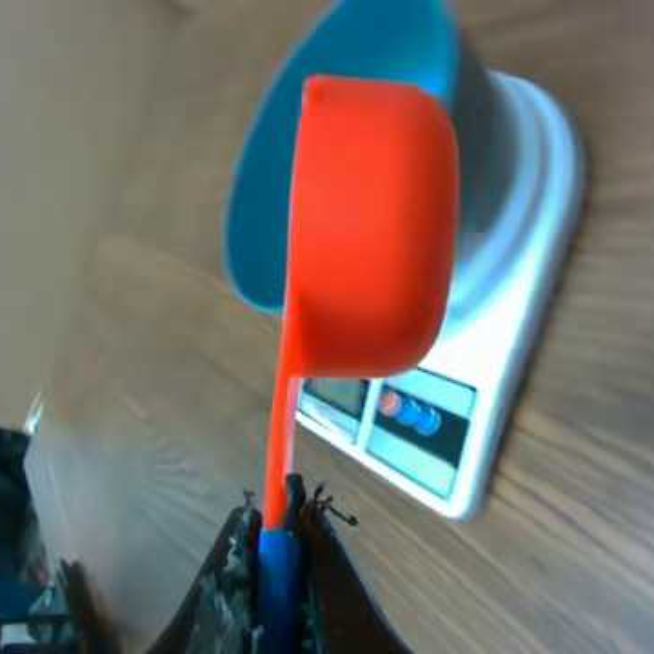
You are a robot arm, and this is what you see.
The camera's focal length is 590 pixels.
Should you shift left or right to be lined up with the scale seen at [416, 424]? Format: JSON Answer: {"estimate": "right"}
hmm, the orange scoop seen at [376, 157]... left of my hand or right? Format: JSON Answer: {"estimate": "right"}
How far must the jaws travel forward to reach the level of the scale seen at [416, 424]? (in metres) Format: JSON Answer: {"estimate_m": 0.18}
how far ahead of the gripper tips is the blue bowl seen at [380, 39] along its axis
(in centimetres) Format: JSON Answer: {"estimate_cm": 27}
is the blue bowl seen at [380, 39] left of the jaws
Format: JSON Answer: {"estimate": false}
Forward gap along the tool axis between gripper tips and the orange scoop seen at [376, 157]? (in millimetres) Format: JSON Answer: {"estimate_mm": 32}
